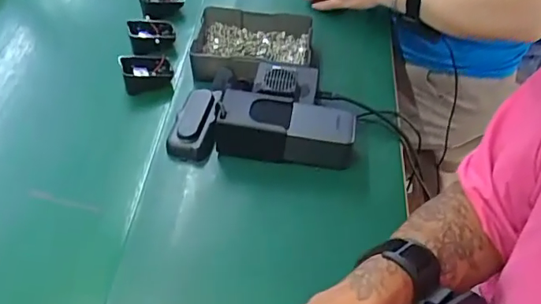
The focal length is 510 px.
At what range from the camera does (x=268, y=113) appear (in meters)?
0.584

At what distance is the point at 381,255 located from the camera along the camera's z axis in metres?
0.360

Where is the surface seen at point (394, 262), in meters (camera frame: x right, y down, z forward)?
(0.086, 0.077, 0.354)

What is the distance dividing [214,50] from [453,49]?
1.288ft

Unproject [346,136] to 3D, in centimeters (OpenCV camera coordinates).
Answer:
(8.5, -1.7, 56.8)

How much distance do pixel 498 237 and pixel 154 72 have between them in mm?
481

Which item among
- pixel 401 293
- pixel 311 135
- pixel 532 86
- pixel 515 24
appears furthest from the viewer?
pixel 515 24

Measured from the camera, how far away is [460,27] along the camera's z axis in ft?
2.288

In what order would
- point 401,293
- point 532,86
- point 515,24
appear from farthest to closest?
point 515,24
point 532,86
point 401,293

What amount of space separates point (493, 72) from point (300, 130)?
46.1 centimetres

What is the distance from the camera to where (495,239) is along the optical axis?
412 mm

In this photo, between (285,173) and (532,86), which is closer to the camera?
(532,86)

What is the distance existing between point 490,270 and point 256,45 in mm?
467

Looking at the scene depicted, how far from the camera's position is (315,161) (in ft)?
1.963

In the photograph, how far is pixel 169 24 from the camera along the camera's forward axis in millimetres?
783

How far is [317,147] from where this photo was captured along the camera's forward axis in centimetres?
58.1

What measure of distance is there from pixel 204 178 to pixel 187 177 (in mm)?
20

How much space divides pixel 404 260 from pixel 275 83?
321mm

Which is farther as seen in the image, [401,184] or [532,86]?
[401,184]

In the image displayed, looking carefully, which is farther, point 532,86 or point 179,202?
point 179,202

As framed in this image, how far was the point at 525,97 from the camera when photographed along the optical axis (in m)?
0.400

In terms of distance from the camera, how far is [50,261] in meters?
0.732

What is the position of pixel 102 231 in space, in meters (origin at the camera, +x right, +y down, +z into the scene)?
(-0.239, 0.114, 0.727)
